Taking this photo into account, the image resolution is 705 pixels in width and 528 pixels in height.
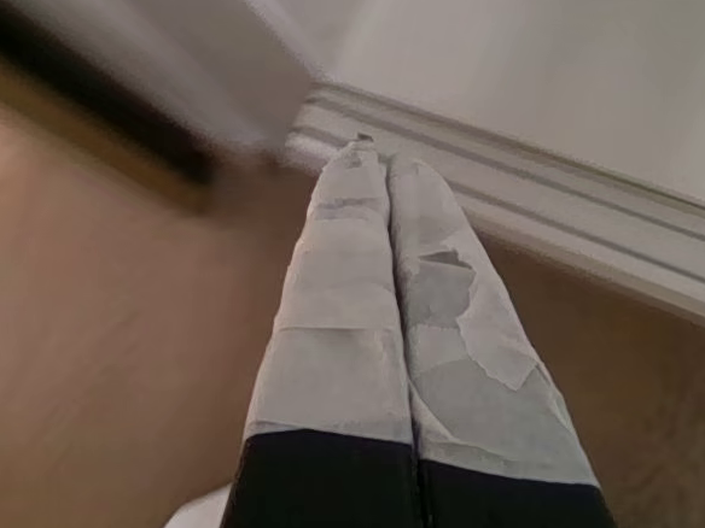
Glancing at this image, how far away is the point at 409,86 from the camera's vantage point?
90.4 cm

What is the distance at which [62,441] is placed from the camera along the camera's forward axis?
1.128 meters

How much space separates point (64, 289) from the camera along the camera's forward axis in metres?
1.175

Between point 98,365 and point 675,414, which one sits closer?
point 675,414

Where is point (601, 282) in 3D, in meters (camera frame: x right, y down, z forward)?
(0.264, 0.019, 0.849)

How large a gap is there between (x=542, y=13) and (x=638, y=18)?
100mm

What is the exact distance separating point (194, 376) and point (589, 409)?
512mm

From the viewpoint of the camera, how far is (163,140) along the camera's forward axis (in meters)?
0.993

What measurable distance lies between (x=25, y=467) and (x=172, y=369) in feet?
0.966

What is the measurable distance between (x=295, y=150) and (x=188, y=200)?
0.203 metres

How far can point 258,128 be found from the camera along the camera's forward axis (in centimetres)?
87.5

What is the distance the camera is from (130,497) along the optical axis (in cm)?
105.9

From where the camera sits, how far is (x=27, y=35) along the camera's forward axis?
0.717 m

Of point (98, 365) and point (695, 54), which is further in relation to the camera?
point (98, 365)

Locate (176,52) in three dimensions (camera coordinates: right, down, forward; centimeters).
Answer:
(-16.6, -19.8, 70.6)

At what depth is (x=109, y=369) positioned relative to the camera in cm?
111.8

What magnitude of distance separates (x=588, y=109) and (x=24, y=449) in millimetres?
924

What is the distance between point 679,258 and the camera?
0.772m

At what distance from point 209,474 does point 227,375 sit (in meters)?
0.128

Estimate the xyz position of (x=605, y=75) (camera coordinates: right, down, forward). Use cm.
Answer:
(26.5, -20.0, 82.4)
